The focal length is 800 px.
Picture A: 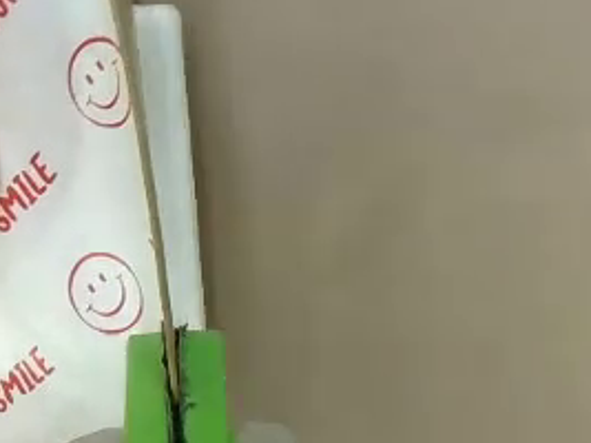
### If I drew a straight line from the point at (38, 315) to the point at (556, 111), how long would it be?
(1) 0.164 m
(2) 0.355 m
1

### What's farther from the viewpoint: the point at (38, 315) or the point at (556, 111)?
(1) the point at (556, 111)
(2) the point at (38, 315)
1

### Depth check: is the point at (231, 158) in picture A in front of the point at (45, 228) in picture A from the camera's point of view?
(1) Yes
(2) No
2

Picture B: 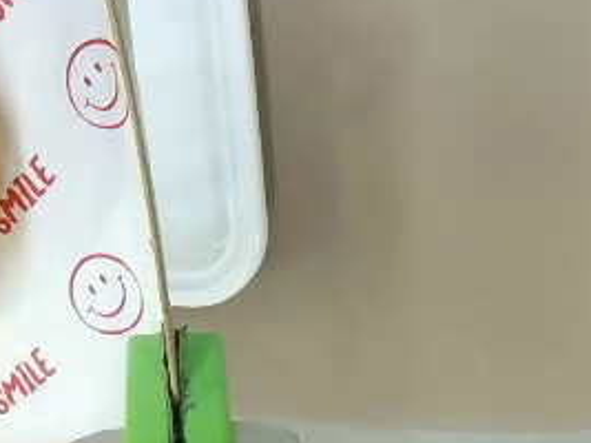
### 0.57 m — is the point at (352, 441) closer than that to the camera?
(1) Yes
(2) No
1

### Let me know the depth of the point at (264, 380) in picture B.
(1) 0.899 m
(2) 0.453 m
2

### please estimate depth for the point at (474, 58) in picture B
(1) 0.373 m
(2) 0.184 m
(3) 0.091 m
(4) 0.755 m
1

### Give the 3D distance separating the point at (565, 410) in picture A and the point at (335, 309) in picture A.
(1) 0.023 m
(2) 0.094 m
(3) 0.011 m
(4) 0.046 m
2

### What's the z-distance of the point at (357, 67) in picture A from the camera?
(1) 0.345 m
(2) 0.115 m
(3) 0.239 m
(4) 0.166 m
3

